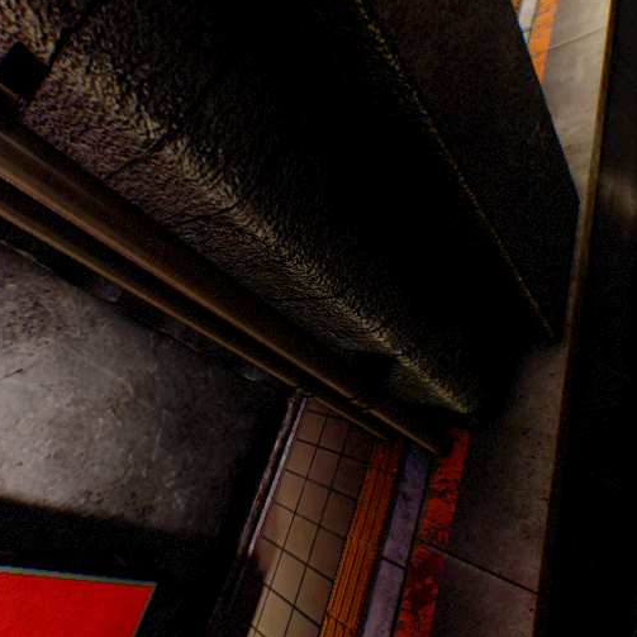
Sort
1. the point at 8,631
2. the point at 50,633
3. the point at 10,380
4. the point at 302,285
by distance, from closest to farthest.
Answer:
the point at 302,285 → the point at 8,631 → the point at 50,633 → the point at 10,380

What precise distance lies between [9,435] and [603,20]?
7.59 metres

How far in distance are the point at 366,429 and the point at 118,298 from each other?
8.39 feet

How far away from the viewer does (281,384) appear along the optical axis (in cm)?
490

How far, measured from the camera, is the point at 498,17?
99.1 inches

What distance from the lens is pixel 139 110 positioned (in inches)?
55.5

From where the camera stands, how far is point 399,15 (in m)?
1.70

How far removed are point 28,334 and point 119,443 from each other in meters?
1.20

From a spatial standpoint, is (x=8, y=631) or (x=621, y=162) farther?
(x=621, y=162)

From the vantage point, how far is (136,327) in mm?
3586

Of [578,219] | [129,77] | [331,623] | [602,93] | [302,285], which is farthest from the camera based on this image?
[602,93]

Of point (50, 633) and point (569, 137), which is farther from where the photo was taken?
point (569, 137)

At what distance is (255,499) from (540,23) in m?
7.28

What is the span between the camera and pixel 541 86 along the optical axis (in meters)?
5.06

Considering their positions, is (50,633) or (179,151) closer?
(179,151)

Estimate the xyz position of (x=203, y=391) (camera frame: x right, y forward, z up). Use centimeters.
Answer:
(-119, 411, -74)

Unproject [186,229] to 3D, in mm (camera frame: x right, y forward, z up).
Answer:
(-713, 2115, 478)

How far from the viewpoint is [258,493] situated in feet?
14.8

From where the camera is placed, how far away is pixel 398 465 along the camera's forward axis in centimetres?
385

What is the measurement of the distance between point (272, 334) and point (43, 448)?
2.31 metres

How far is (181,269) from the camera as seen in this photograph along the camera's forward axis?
69.5 inches

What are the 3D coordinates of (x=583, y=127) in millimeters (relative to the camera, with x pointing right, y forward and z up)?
(2818, 4402, 2057)

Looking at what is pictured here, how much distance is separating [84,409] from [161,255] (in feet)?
7.51
